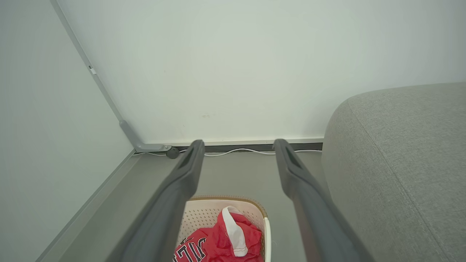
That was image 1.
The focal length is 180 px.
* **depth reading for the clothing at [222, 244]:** 426 mm.
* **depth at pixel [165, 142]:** 864 mm.
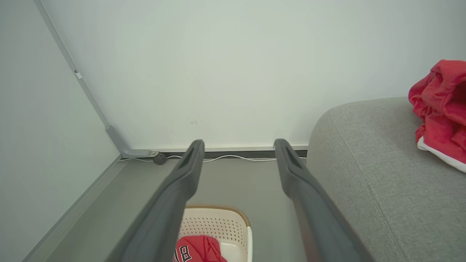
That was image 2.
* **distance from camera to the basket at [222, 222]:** 475 mm.
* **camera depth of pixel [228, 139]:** 762 mm.
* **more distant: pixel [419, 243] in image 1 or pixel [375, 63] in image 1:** Pixel [375, 63] in image 1.
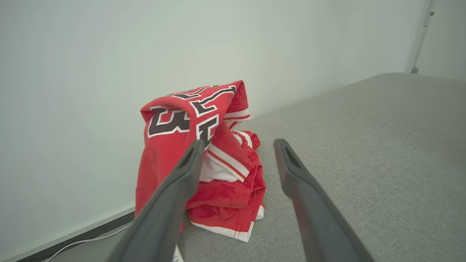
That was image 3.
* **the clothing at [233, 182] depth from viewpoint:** 206 mm.
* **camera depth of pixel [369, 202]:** 225 mm.
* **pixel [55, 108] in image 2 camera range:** 587 mm.
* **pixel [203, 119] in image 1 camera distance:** 753 mm.
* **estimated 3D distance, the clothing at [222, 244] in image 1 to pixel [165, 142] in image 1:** 570 mm.
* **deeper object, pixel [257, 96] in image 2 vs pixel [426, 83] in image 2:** Pixel [257, 96] in image 2.
